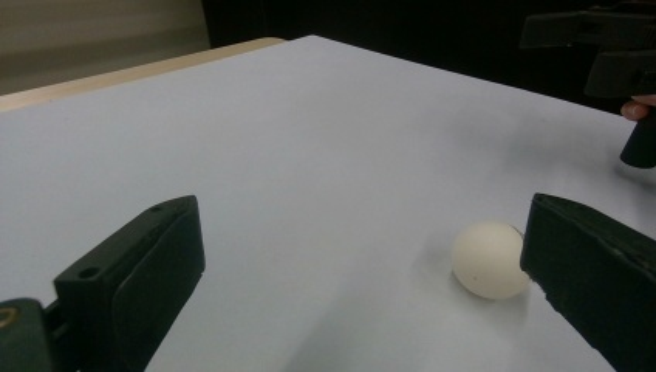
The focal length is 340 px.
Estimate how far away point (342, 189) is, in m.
0.247
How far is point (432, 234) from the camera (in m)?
0.216
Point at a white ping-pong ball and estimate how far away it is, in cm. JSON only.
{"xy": [486, 254], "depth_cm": 16.2}
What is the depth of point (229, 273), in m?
0.182
